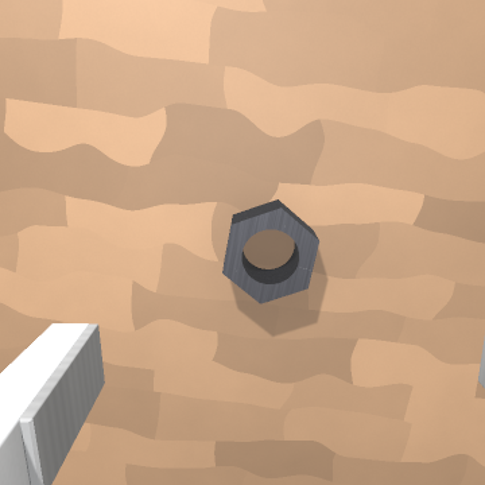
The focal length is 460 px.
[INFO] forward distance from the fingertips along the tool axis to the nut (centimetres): 9.7
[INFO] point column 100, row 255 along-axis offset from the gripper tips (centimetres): 11.0
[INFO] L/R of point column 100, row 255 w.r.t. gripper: left
